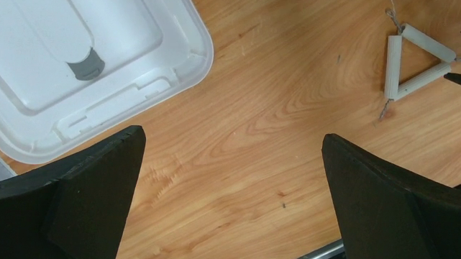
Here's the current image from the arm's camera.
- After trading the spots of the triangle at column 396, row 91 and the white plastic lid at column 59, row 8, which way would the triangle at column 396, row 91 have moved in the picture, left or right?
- left
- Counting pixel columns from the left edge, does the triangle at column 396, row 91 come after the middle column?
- yes
